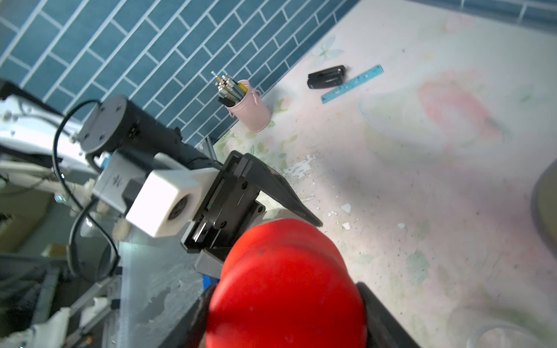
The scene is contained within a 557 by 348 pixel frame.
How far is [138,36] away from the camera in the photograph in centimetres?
50.0

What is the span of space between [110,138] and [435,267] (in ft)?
1.46

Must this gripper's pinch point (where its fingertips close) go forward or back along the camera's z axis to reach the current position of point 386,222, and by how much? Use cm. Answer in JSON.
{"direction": "forward", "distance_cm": 26.8}

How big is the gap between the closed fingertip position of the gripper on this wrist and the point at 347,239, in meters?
0.32

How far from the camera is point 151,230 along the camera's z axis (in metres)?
0.11

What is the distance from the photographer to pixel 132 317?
23.11 inches

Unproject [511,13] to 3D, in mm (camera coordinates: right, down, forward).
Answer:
(472, -321, 402)

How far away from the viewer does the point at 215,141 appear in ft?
2.52

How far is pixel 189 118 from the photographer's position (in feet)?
2.27

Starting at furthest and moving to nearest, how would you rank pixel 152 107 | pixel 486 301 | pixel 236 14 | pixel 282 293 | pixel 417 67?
pixel 152 107
pixel 236 14
pixel 417 67
pixel 486 301
pixel 282 293

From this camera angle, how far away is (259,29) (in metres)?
0.60

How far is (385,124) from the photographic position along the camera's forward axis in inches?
17.06

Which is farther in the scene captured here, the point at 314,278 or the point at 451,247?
the point at 451,247

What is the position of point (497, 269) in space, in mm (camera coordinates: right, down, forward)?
(306, 117, 275)

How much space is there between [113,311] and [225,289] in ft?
2.82

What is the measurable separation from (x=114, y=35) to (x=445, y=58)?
2.540ft

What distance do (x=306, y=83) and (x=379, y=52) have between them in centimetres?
19.8

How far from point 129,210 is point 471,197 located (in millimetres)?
445

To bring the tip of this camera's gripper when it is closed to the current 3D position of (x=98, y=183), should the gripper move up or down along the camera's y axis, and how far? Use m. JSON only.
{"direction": "up", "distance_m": 0.049}

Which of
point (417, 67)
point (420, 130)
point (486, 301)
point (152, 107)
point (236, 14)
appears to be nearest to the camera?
point (486, 301)

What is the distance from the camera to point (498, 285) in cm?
27.0

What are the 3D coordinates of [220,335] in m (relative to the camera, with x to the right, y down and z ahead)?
(-0.020, 0.049, 0.066)

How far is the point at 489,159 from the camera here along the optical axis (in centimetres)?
32.5

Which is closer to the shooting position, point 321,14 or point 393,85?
point 393,85

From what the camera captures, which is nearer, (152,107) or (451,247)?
(451,247)

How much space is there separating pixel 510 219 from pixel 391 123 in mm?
240

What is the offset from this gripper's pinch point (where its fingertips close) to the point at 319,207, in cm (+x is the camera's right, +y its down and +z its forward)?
(8.5, 0.6, 34.1)
